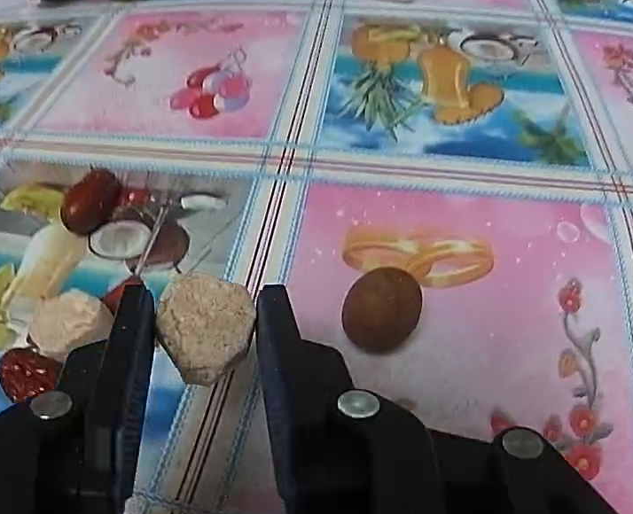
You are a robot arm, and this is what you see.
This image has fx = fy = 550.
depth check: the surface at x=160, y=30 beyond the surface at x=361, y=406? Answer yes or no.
Yes.

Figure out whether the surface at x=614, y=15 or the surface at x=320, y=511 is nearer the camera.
The surface at x=320, y=511.

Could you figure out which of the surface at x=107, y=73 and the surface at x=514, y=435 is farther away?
The surface at x=107, y=73.

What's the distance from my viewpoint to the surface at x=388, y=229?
7.9 inches.

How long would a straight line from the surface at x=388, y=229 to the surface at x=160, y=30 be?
8.0 inches.

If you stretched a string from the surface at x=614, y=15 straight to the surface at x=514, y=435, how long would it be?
13.2 inches.

